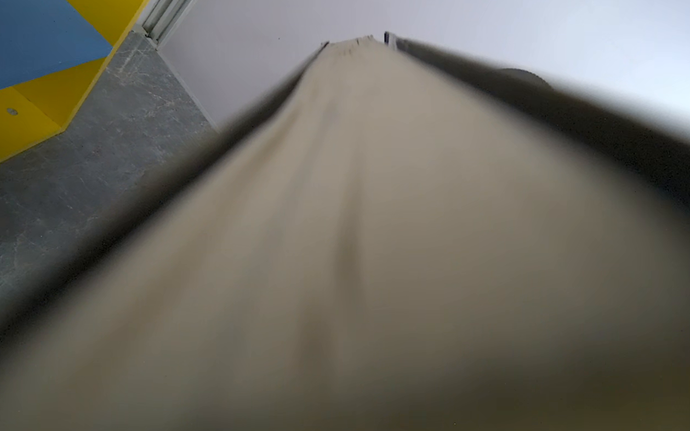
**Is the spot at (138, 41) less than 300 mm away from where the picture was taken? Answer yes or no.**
No.

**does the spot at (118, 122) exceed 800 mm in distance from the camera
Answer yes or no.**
No.

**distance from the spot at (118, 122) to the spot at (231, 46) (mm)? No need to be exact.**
300 mm.

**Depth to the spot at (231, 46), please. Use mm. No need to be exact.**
789 mm.

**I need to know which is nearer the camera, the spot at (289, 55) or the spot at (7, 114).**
The spot at (7, 114).

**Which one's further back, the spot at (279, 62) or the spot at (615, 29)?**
The spot at (279, 62).

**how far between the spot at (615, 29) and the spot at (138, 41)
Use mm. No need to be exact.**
844 mm.

